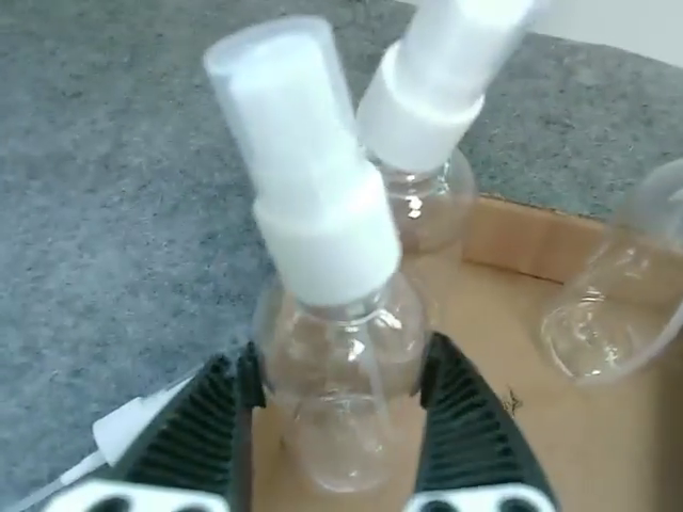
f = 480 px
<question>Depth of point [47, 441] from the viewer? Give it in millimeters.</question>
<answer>around 182 millimeters</answer>
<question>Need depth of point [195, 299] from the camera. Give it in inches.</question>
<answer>around 8.2 inches</answer>
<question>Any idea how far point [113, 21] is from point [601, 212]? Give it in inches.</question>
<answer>around 12.2 inches</answer>
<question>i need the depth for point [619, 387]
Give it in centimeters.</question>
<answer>around 18.2 centimeters</answer>
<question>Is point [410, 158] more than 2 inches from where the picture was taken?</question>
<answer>yes</answer>
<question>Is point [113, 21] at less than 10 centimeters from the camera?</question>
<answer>no</answer>
